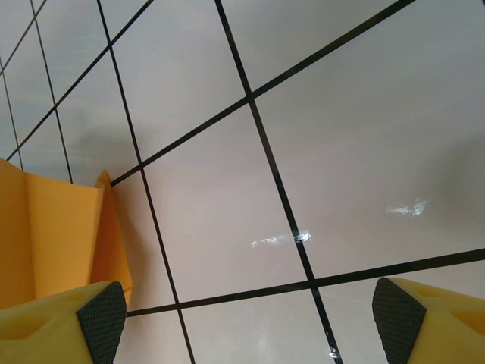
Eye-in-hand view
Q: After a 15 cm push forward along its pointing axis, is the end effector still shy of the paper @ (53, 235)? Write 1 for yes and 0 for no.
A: 0
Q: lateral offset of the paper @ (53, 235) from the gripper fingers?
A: Left 12.7 cm.
